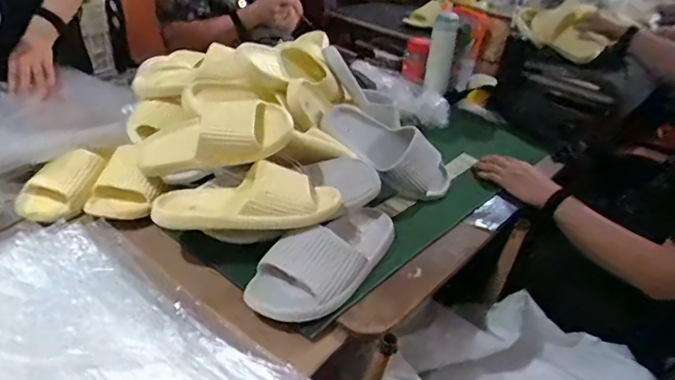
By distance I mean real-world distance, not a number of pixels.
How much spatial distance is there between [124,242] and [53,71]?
0.60m

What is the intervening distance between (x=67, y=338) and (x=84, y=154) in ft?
1.21

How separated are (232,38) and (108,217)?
984 millimetres

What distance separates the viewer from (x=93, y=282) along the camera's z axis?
60.2 cm

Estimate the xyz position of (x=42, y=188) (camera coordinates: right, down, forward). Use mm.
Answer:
(-462, -2, 795)

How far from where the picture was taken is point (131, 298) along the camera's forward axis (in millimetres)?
593

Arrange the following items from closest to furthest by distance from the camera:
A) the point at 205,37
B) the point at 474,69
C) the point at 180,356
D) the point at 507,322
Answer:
the point at 180,356, the point at 507,322, the point at 474,69, the point at 205,37

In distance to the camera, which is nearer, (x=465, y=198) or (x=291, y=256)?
(x=291, y=256)

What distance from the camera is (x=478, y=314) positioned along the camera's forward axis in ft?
3.21

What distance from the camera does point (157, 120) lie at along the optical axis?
905 mm

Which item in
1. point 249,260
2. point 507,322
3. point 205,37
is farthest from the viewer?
point 205,37

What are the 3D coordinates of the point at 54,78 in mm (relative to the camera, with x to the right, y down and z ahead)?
(-605, -238, 1083)

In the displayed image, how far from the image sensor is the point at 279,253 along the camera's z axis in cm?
67.4

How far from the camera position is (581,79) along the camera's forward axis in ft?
4.89

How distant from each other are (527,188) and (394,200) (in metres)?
0.34

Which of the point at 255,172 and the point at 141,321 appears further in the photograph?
the point at 255,172

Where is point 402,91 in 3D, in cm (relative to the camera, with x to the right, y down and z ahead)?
(16.5, -25.2, 129.1)

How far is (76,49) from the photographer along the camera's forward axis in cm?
129.1

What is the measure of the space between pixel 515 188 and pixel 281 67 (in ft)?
1.85

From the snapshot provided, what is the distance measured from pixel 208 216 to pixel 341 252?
0.19 meters

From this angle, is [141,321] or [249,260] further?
[249,260]

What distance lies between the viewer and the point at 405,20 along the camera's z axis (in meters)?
1.91

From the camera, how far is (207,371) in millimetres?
525
